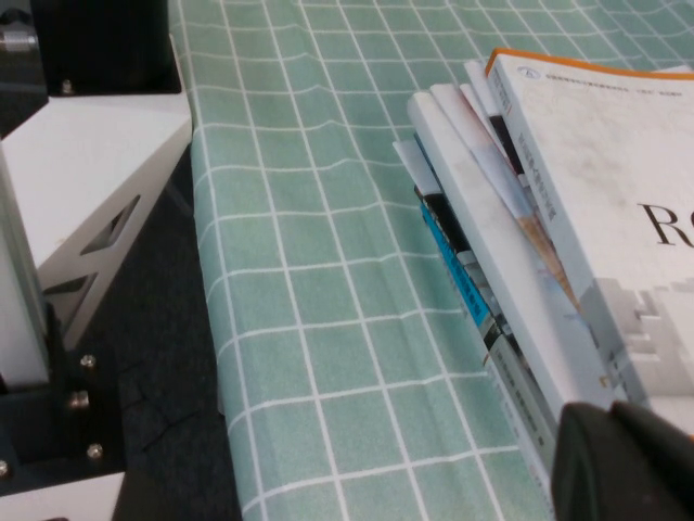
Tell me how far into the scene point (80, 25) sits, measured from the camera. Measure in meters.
0.431 m.

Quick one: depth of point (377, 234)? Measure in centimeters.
44.5 cm.

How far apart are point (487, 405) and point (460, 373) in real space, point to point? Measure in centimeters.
2.3 cm.

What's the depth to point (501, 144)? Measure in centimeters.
37.5 cm.

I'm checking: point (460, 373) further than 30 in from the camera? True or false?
False.

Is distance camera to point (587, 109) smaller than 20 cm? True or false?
False.

